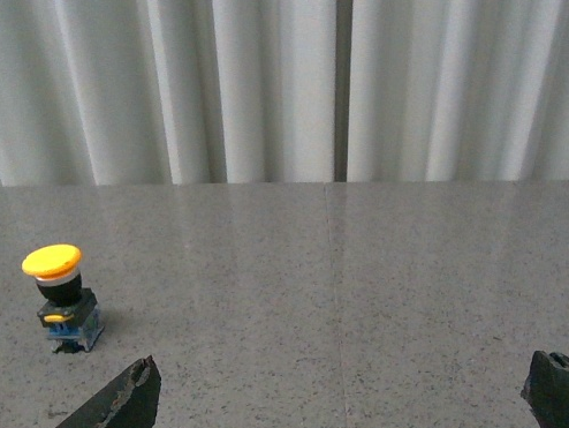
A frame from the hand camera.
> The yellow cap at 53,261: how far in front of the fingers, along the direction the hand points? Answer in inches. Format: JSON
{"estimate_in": 8}
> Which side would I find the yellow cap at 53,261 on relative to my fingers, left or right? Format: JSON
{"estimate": "left"}
